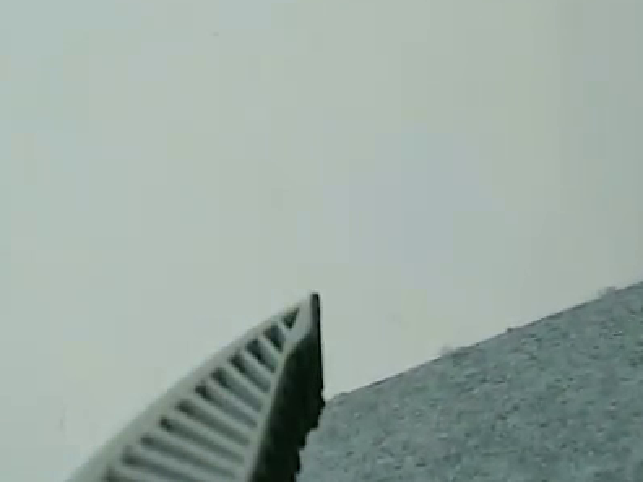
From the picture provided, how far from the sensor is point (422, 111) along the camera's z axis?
454mm

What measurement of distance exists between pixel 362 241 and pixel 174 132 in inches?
5.38

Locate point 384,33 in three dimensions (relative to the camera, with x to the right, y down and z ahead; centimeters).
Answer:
(3.7, -12.6, 43.6)

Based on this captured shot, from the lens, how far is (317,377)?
0.116 meters

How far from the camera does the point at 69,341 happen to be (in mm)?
490

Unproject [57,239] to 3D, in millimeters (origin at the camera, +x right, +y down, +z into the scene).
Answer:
(-159, -2, 467)

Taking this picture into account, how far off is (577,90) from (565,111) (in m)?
0.015

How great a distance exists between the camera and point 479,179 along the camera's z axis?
47.3cm

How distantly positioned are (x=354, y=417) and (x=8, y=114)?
26.3 cm

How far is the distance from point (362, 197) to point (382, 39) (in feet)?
0.331

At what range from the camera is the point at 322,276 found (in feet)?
1.607

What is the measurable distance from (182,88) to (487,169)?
0.650ft

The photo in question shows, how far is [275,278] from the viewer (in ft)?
1.599

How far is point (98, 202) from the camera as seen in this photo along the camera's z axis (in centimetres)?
46.3

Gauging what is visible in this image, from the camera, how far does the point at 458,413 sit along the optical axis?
39.5cm

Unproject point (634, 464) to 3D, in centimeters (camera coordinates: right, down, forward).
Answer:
(13.8, 9.9, 32.3)

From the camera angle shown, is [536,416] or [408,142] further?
[408,142]

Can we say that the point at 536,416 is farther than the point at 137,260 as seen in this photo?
No

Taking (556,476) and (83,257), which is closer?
(556,476)

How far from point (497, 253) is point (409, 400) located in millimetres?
126

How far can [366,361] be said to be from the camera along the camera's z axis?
0.509m

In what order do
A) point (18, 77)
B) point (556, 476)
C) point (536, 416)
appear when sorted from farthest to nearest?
point (18, 77), point (536, 416), point (556, 476)

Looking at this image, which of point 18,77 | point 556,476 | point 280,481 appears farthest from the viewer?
point 18,77
